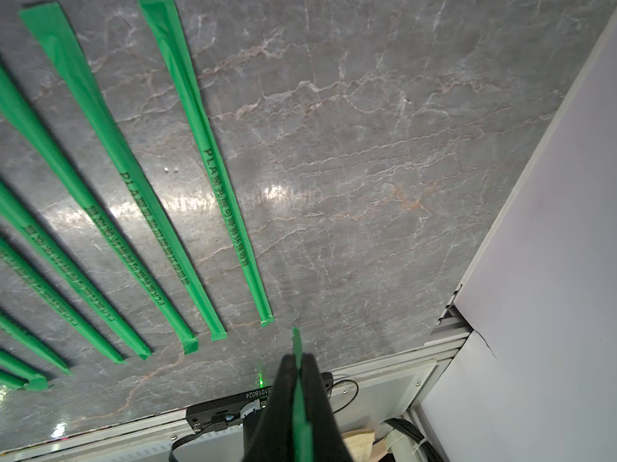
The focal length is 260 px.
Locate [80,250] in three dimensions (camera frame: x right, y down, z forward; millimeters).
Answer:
(-148, 12, 159)

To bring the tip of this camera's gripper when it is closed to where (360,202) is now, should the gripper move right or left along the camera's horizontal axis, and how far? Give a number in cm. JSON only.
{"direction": "right", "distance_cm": 4.3}

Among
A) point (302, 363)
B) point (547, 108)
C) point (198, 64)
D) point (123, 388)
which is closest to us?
point (302, 363)

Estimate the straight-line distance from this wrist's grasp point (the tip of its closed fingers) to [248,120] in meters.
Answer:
0.118

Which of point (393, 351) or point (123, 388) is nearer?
point (123, 388)

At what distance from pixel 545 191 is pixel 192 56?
339 mm

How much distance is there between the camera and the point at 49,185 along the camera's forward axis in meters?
0.132

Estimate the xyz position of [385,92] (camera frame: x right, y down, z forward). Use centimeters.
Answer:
(4.4, -7.6, 15.3)

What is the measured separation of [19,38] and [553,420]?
0.536m

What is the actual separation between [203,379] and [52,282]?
0.183 metres

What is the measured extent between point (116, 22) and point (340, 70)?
10.4 cm

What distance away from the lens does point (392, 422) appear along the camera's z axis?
571 mm

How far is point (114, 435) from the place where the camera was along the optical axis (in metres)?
0.320

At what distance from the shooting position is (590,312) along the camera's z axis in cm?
26.5

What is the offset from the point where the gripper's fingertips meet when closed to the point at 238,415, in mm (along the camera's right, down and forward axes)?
(-91, 183, 253)

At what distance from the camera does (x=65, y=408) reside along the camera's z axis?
25.5 cm

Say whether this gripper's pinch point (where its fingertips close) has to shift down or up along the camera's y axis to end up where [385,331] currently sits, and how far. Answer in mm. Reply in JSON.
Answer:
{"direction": "down", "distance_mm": 68}

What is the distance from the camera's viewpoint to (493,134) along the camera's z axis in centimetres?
19.3

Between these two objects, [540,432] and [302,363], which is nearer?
[302,363]

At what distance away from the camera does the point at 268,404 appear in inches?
2.92

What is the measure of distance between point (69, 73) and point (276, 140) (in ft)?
0.320

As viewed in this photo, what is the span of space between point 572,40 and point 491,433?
0.475m

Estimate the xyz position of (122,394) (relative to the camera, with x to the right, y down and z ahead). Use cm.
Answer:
(-19.6, 16.0, 26.6)

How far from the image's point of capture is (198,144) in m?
0.136

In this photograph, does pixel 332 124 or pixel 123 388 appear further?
pixel 123 388

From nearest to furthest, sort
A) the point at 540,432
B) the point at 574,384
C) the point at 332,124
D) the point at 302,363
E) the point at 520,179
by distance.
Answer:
the point at 302,363, the point at 332,124, the point at 520,179, the point at 574,384, the point at 540,432

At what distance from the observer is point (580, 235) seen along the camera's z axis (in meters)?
0.257
